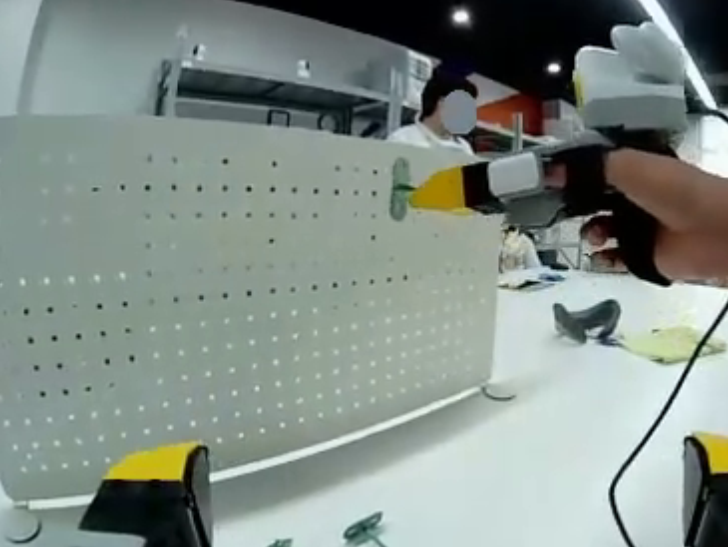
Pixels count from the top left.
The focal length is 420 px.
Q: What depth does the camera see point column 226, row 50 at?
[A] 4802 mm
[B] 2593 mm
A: [B]
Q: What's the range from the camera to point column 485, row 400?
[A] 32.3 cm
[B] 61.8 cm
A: [B]
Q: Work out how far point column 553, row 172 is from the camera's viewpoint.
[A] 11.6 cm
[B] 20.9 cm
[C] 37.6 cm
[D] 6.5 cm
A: [B]
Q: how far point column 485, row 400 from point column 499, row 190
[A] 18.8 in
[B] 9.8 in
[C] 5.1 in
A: [A]
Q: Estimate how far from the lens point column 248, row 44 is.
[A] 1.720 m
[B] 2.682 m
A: [B]
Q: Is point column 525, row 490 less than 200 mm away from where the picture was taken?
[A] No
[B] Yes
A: [A]
